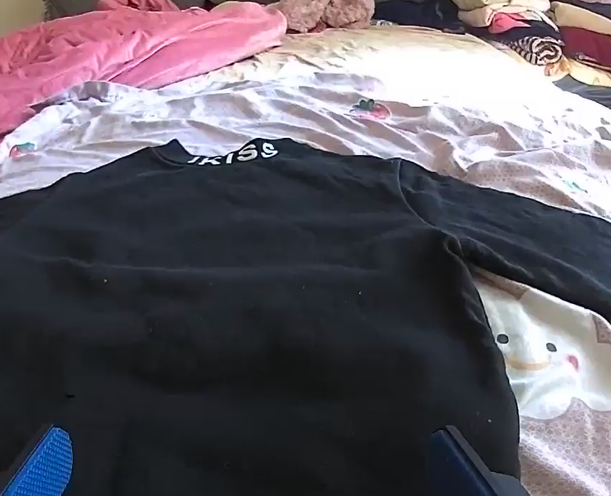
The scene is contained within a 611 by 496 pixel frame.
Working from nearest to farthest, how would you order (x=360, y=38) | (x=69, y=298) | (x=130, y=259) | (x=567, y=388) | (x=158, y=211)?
1. (x=567, y=388)
2. (x=69, y=298)
3. (x=130, y=259)
4. (x=158, y=211)
5. (x=360, y=38)

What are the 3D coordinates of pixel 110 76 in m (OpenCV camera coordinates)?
(-0.427, -0.408, 0.878)

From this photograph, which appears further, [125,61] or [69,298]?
[125,61]

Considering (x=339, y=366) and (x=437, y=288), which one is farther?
(x=437, y=288)

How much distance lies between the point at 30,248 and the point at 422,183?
0.36m

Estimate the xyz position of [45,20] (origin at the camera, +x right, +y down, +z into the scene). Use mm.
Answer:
(-1372, -1342, 1895)

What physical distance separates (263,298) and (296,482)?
0.12 metres

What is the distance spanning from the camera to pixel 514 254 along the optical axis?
11.13 inches

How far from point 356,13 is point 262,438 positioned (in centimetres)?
175.4

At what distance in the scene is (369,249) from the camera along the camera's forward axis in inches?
11.94

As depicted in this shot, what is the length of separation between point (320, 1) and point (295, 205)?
1540 mm

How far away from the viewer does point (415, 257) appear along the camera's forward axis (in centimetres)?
28.6

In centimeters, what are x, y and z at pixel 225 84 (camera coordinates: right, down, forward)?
(-13.6, -30.1, 75.3)

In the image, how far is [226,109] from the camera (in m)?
0.59

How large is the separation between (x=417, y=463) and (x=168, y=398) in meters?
0.13

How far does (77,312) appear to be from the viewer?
0.853 ft

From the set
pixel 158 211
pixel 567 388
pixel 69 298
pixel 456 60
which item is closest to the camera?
pixel 567 388

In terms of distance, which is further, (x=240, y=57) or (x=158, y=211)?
(x=240, y=57)

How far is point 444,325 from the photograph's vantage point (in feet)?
0.79

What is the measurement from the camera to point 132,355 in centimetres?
22.9

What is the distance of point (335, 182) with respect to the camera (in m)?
0.40

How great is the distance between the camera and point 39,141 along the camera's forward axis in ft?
2.23

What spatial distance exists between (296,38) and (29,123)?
101.3cm
